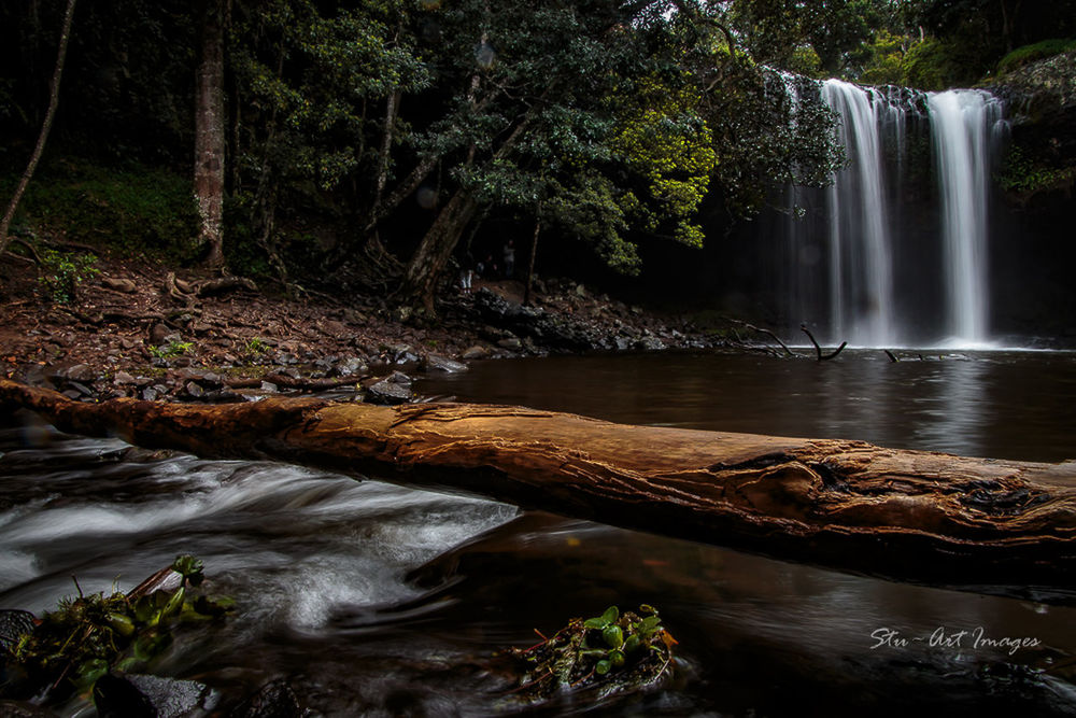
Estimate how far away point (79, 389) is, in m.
5.266
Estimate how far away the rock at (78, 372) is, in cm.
565.6
